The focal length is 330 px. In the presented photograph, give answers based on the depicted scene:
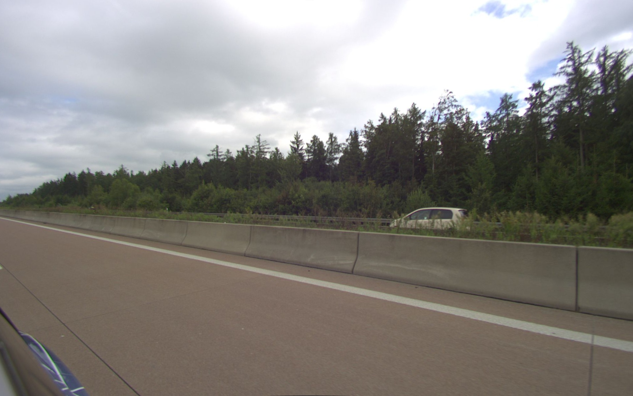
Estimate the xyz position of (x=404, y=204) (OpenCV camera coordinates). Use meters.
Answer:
(13.28, 1.11, 47.02)

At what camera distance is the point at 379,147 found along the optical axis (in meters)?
78.0

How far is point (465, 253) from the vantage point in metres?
5.35

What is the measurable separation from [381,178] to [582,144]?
35016 mm

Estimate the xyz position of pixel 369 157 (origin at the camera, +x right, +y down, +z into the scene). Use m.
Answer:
(13.93, -9.24, 78.85)

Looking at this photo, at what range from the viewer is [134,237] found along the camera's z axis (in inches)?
545

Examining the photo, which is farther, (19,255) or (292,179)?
(292,179)

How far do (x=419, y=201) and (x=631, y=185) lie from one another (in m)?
23.4

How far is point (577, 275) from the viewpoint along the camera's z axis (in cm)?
439

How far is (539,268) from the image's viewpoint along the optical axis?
467cm

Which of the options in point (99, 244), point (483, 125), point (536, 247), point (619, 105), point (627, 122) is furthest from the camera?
point (483, 125)

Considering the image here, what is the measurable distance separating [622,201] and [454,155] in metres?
38.1

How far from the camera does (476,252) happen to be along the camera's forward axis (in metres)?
5.24

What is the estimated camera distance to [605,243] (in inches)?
203

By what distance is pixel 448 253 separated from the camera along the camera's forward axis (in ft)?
18.0

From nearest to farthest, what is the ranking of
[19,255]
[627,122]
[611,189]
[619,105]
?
1. [19,255]
2. [611,189]
3. [619,105]
4. [627,122]

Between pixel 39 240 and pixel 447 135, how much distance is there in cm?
7192

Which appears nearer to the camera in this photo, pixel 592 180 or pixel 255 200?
pixel 592 180

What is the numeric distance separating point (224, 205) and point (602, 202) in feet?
202

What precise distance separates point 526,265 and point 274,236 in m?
5.47

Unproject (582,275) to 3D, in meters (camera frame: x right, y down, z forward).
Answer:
(3.59, 1.01, 4.36)

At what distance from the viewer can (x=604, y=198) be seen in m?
31.3

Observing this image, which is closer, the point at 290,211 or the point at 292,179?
the point at 290,211
